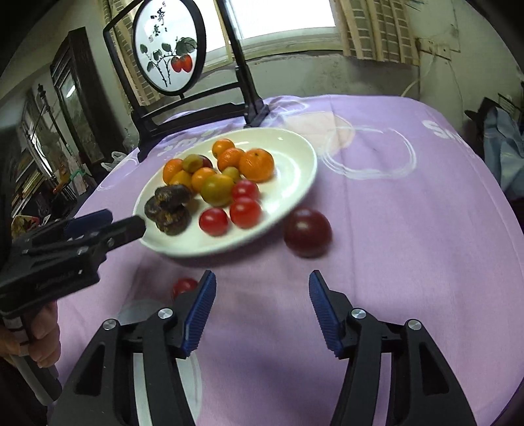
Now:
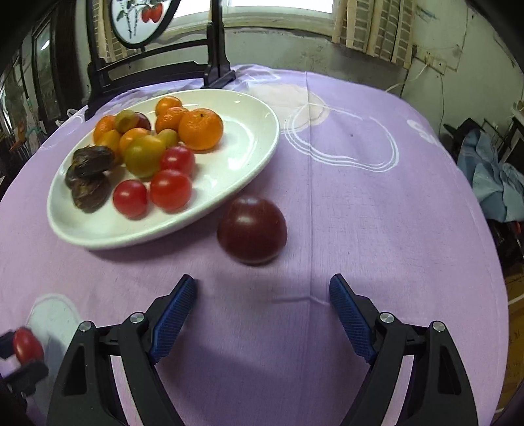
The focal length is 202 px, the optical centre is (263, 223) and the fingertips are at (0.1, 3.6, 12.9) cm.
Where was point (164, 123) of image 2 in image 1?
[226, 163]
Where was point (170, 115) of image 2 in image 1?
[230, 156]
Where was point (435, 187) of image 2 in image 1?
[452, 181]
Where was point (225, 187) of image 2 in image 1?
[284, 206]
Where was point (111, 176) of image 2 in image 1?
[188, 206]
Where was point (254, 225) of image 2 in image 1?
[309, 229]
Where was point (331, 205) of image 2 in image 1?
[364, 211]
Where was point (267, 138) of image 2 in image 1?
[308, 165]
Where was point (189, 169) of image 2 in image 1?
[256, 196]
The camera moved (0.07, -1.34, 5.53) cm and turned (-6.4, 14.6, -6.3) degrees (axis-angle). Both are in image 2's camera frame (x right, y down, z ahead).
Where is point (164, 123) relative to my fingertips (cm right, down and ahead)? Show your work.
Same point in image 1: (226, 163)
Lens distortion: too large to triangulate
Depth ≈ 17.4 cm
Right of the camera ≈ -10.3 cm
Down from the camera ≈ -10.4 cm
From the fingertips = (right, down, depth) − fingertips = (-10.3, -10.4, 17.4) − (0.1, 3.6, 12.9) = (-10.4, -14.0, 4.5) cm
Would closing now pinch that exact spot? no
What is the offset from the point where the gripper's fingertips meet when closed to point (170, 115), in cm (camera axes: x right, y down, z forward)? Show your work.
Same point in image 1: (230, 156)
Lens distortion: too large to triangulate
Depth ≈ 17.4 cm
Right of the camera ≈ -9.7 cm
Down from the camera ≈ -11.3 cm
From the fingertips = (right, down, depth) − fingertips = (-9.7, -11.3, 17.4) − (0.1, 3.6, 12.9) = (-9.8, -14.9, 4.5) cm
Would closing now pinch that exact spot? no
